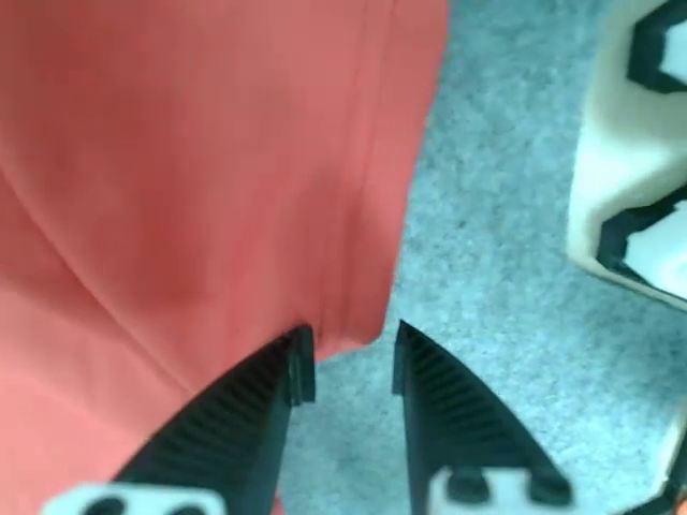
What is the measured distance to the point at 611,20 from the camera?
110 mm

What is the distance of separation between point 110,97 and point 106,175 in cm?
1.8

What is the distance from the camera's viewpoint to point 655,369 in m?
0.168

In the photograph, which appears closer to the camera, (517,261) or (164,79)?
(164,79)

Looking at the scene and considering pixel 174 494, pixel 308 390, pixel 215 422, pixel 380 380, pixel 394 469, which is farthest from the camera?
pixel 394 469

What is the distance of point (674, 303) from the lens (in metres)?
0.152

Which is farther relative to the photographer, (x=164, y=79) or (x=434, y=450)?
(x=164, y=79)

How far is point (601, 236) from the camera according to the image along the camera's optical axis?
0.143 m

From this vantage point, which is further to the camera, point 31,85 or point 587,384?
point 587,384

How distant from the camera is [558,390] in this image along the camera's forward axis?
17.0 centimetres

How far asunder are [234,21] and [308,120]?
0.086ft

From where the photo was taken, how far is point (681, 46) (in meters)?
0.110

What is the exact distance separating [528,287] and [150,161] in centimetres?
11.1

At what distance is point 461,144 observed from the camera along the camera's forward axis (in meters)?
0.122

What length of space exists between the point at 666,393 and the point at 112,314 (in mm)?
187

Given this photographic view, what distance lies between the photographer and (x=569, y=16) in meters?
0.108

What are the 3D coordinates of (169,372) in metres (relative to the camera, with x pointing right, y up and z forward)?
(-0.050, -0.033, 0.140)

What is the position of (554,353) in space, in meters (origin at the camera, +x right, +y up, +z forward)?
(0.070, -0.032, 0.161)

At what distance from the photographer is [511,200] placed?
13.1cm

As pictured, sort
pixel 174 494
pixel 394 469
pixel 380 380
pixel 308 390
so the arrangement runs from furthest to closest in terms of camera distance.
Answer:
pixel 394 469
pixel 380 380
pixel 308 390
pixel 174 494

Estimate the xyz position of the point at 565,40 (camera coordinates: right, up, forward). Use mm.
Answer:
(51, 49, 111)

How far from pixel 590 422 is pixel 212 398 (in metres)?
0.145

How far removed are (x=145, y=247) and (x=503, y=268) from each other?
0.099 meters
